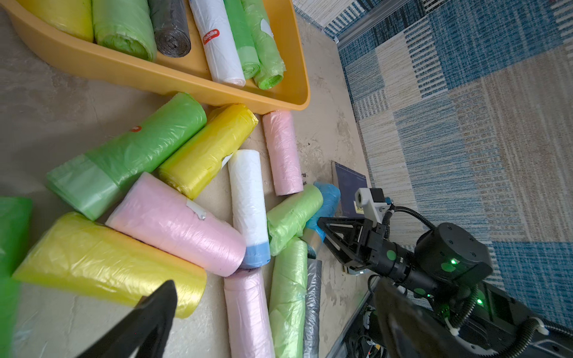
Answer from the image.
If something struck the pink roll seen at [156, 215] on its left as seen in the photo, would the pink roll seen at [156, 215] move toward the middle or the edge of the frame?
the middle
Sorting by position in the frame with the highest in the image listed first, which of the yellow roll seen at [84, 259] or the green roll seen at [92, 180] comes first?
the green roll
